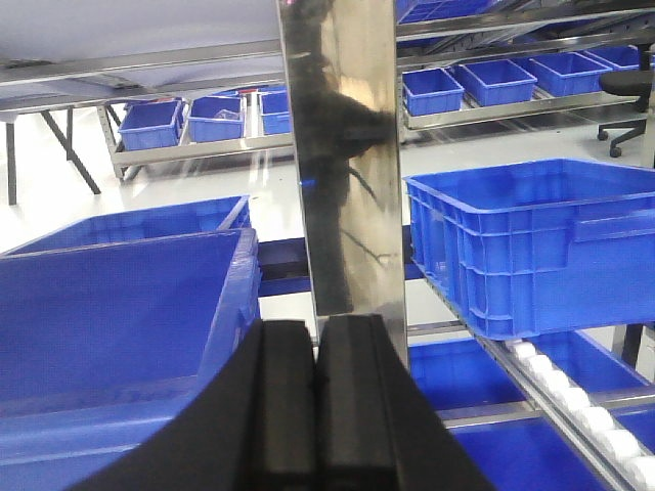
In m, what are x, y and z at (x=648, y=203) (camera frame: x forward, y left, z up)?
(0.550, -0.359, 0.022)

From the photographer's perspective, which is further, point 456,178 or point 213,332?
point 456,178

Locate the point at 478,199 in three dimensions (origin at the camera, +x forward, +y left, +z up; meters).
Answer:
(0.936, -0.301, 0.043)

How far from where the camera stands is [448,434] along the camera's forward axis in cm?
8.0

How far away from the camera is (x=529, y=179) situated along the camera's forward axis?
93.4cm

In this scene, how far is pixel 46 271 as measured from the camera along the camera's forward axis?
1.744ft

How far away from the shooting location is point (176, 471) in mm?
65

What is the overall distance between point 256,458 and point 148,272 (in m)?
0.483

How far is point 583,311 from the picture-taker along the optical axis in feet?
1.919

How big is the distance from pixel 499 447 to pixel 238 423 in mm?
880

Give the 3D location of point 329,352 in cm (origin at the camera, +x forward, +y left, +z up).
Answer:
(10.2, -0.3, -2.6)

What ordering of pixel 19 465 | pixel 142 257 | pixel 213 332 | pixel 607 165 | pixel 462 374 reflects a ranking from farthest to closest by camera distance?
1. pixel 462 374
2. pixel 607 165
3. pixel 142 257
4. pixel 213 332
5. pixel 19 465

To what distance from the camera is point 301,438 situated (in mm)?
84

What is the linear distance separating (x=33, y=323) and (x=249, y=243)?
0.251 m

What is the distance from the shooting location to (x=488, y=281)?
576 mm

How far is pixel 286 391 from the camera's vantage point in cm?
9.3

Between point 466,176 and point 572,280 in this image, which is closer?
point 572,280

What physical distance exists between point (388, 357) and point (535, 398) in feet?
1.619

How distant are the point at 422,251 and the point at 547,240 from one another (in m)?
0.320

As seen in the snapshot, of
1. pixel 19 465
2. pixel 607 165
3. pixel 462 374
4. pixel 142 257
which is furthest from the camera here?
pixel 462 374

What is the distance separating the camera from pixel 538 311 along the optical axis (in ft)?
1.917

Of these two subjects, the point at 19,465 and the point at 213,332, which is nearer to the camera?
the point at 19,465

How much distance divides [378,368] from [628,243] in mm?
576
